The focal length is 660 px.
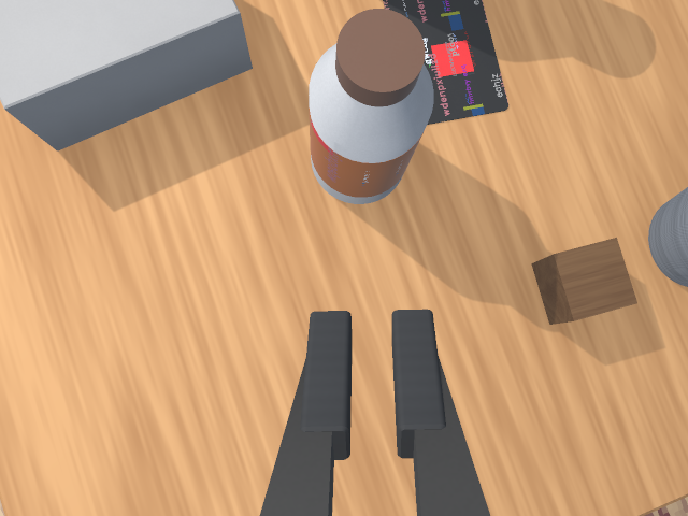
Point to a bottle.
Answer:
(369, 106)

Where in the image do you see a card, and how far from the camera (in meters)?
(457,56), 0.352 meters

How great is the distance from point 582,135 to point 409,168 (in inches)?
3.80

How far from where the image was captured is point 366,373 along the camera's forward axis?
0.326 meters

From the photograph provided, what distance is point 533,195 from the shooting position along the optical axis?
1.125ft

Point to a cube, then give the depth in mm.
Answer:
[584, 282], 304 mm

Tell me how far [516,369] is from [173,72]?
0.721 feet

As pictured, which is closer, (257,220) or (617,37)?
(257,220)

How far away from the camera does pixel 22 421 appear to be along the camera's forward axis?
31.7 centimetres

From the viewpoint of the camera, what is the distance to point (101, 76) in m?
0.289

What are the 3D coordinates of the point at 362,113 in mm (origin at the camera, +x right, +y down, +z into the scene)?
(7, -52, 238)

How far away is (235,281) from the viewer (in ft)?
1.083

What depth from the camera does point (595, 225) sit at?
0.342 meters

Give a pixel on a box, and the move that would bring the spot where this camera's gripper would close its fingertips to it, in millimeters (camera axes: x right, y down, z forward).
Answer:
(101, 58), offset (-106, -96, 168)

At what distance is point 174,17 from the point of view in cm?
28.8

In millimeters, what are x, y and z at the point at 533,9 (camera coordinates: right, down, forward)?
(105, -137, 359)

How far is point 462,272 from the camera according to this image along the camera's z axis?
1.100 ft

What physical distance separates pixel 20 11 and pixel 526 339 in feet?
0.898

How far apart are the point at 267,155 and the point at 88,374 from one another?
0.136m
